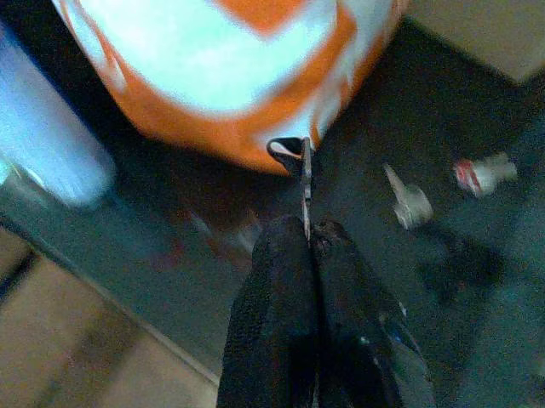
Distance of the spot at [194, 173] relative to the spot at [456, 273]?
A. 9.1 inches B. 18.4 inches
A
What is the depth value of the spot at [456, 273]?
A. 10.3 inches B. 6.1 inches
A
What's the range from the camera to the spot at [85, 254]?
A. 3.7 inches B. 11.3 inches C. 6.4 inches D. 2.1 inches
B
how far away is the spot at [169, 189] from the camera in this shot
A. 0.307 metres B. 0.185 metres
A
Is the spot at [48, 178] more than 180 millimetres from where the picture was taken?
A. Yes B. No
A
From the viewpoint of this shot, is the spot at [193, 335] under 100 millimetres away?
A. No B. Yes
A
